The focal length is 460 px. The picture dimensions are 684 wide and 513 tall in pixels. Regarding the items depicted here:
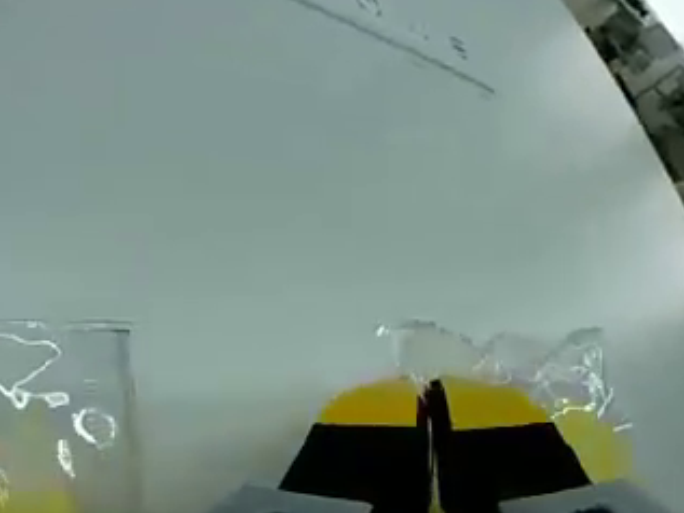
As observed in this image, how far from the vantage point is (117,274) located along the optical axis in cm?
12.5

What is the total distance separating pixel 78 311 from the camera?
0.114 metres

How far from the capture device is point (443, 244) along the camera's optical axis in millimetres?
209

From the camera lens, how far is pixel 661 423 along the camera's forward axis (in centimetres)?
24.8

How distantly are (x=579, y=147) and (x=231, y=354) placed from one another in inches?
14.52

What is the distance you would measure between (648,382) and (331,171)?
0.852 ft

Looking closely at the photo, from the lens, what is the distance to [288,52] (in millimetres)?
207

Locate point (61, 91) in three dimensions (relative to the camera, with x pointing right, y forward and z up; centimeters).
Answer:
(-10.2, 13.2, 5.0)

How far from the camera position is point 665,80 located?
3.617 m

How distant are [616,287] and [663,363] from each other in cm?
7.9

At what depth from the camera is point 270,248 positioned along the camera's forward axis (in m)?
0.159

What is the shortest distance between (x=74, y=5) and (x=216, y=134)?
0.086m

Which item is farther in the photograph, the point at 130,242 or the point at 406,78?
the point at 406,78

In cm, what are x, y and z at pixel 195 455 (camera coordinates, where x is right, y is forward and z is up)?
(-4.3, 11.6, -5.7)

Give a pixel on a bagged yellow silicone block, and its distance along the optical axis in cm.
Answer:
(482, 406), 9.0 cm

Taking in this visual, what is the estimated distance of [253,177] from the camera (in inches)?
6.57

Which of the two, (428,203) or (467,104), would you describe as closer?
(428,203)

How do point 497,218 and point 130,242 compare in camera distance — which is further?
point 497,218
